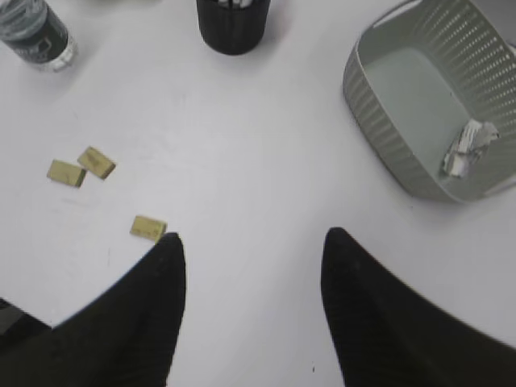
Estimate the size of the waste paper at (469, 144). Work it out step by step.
Real size ≈ 7.8 cm
Opposite edges: (445, 173), (489, 122)
Apparent size = √((489 - 445)² + (173 - 122)²) = 67 px
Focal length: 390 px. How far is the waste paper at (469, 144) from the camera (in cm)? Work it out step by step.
Depth = focal length · real size / apparent size = 390 · 7.8 / 67 = 45.4 cm
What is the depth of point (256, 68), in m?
0.466
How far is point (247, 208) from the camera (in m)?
0.444
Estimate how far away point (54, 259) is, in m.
0.421
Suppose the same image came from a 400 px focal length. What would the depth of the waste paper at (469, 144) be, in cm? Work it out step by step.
Depth = focal length · real size / apparent size = 400 · 7.8 / 67 = 46.6 cm
